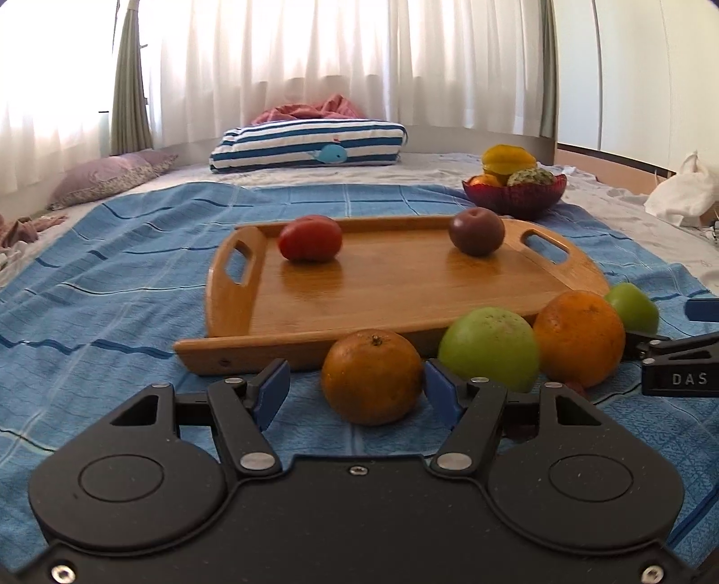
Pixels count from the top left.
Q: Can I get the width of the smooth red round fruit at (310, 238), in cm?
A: That'd be about 6.4 cm.
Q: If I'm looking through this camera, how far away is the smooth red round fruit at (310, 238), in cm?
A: 31.9 cm or so.
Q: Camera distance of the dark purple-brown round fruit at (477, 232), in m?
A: 0.343 m or so.
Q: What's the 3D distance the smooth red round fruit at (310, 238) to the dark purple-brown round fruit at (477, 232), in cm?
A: ~17.7 cm
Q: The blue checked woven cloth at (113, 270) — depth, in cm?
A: Estimated at 32.4 cm.
